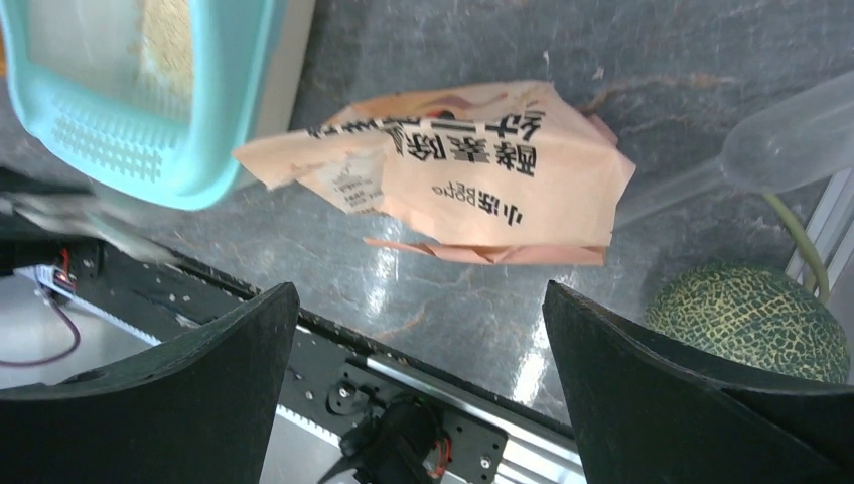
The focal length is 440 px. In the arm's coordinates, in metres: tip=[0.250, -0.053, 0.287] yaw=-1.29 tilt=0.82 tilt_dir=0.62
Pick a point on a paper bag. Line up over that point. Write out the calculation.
Paper bag: pixel (481, 161)
Spot straight below the gripper: (493, 244)
Error right in the picture ≈ -0.004 m
Error up in the picture ≈ 0.051 m
Picture right, in the arm's axes = (cos(yaw), sin(yaw)) = (cos(-1.29), sin(-1.29)) = (0.277, -0.961)
Picture up, in the arm's axes = (-sin(yaw), cos(yaw)) = (0.961, 0.277)
Move = error right × picture right + error up × picture up = -0.004 × (0.277, -0.961) + 0.051 × (0.961, 0.277) = (0.048, 0.018) m
Target = tip + move = (0.250, -0.053) + (0.048, 0.018) = (0.298, -0.035) m
Distance to move = √(0.048² + 0.018²) = 0.051 m
Lined up already (within 0.02 m)? 0.051 ≥ 0.02, so no
